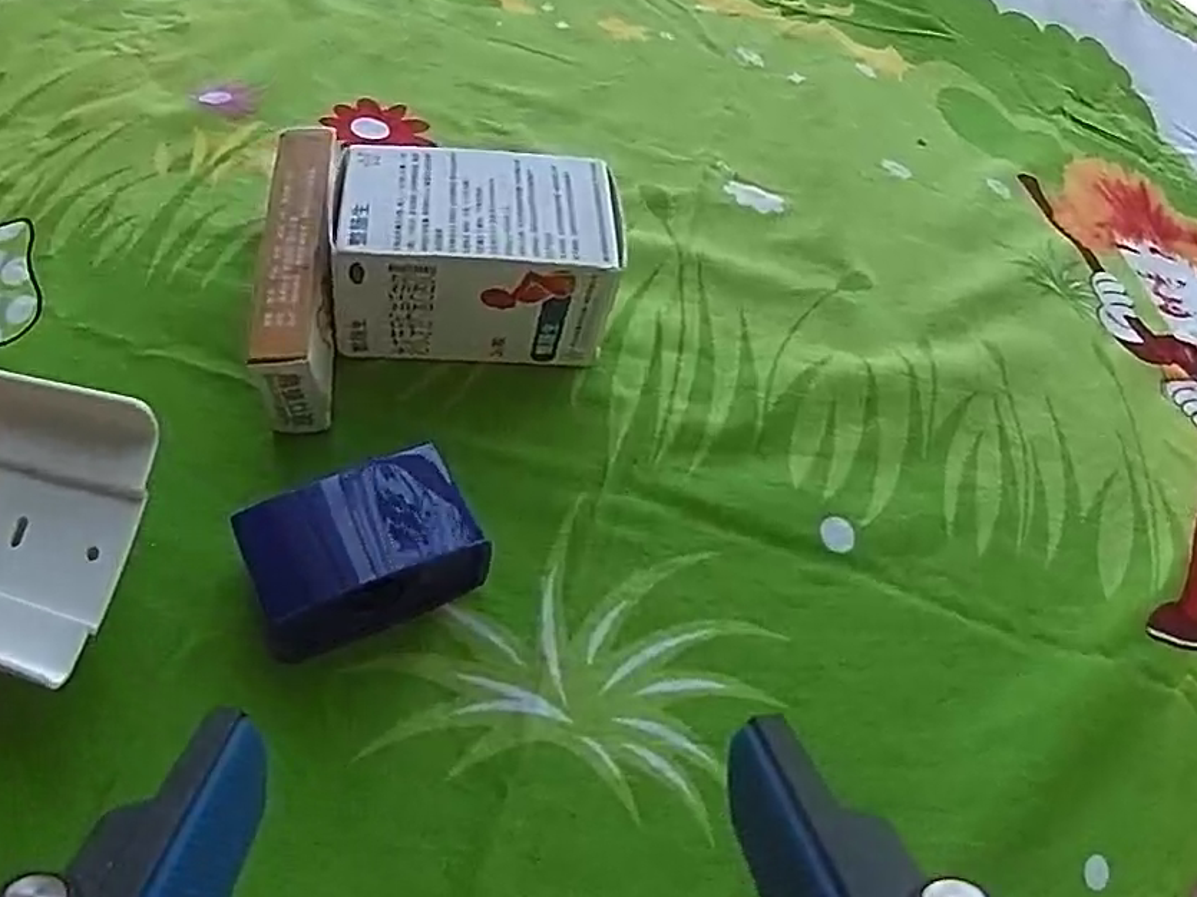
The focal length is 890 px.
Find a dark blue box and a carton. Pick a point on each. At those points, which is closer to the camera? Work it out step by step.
Dark blue box: at (354, 553), depth ~ 17.5 cm
Carton: at (466, 257), depth ~ 19.5 cm
Depths: 17.5 < 19.5
Closer: dark blue box
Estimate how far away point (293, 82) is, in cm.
28.2
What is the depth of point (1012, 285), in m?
0.276
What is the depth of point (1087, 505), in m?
0.234
